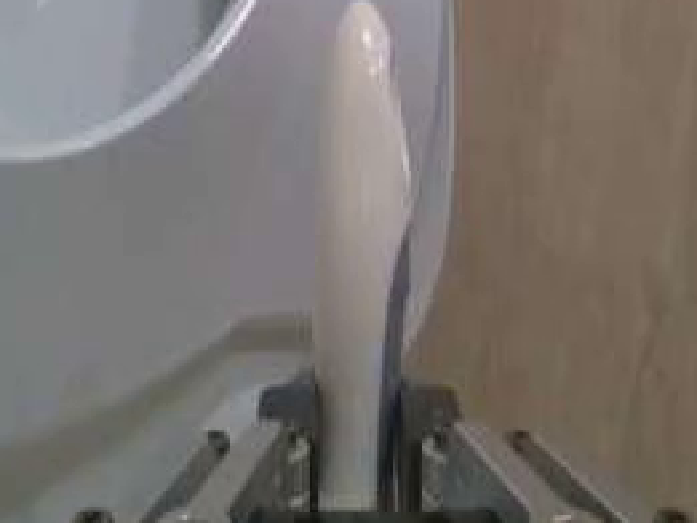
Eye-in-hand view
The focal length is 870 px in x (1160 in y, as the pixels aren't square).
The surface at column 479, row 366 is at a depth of 0.687 m.
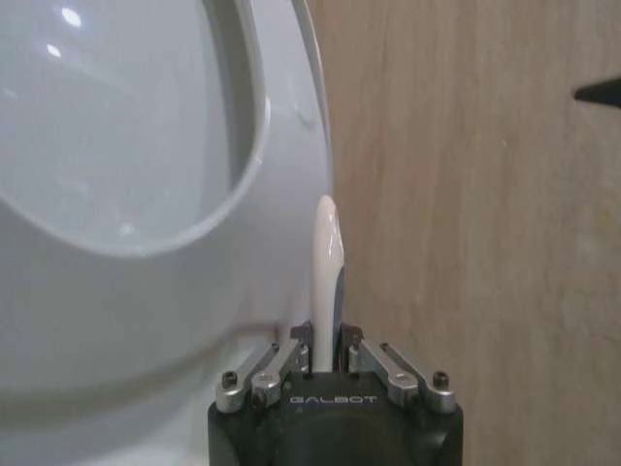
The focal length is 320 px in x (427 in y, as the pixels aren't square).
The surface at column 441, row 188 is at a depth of 0.556 m.
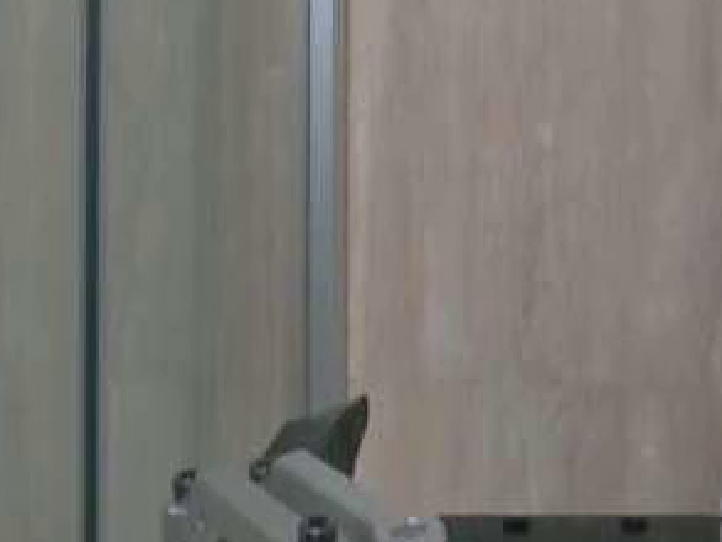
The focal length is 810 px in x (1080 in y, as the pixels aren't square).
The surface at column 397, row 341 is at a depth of 0.812 m.
